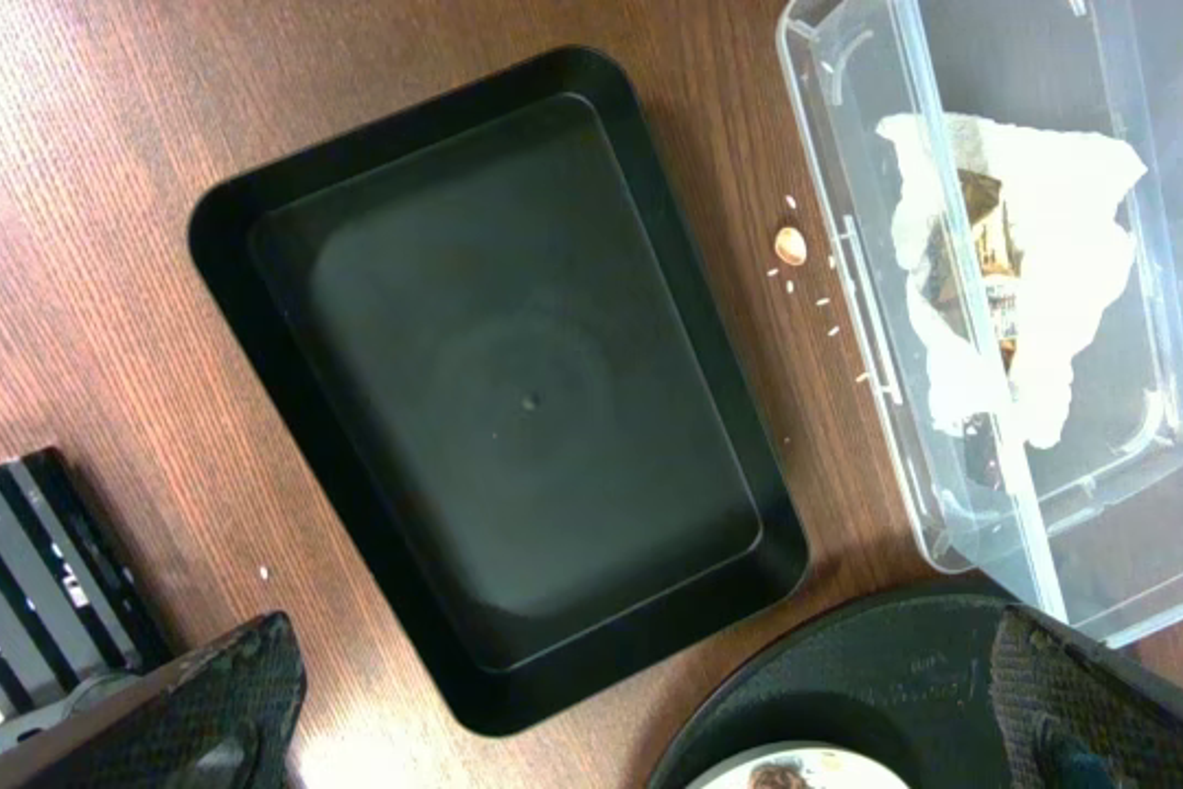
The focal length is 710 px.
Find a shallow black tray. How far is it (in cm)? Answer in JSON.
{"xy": [448, 264], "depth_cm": 32.8}
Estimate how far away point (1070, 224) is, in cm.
37.2
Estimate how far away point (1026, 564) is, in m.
0.313
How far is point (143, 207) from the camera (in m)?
0.297
